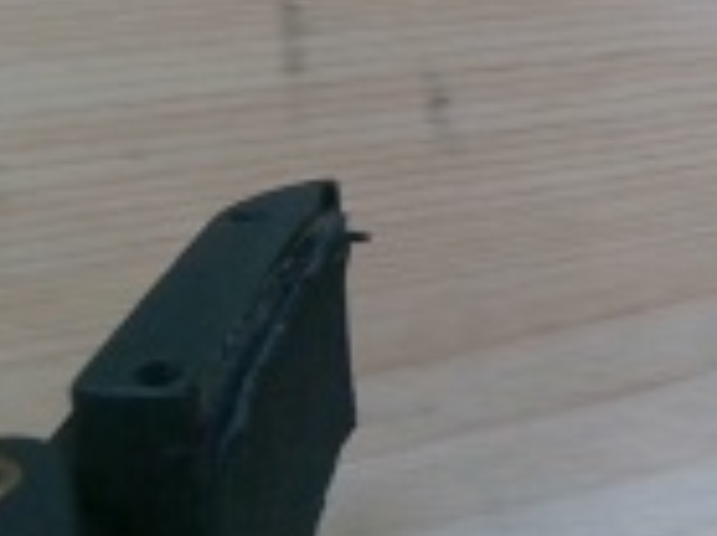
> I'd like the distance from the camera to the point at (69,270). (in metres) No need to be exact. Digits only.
0.16
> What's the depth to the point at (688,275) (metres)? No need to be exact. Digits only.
0.16
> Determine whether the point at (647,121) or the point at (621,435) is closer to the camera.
point at (621,435)
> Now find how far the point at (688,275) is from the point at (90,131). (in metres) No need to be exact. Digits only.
0.09
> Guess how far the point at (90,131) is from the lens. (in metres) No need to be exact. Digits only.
0.17
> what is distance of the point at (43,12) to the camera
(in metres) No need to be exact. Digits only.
0.18
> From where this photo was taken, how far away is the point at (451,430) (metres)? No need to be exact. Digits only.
0.15
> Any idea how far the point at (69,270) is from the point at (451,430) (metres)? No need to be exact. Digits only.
0.06
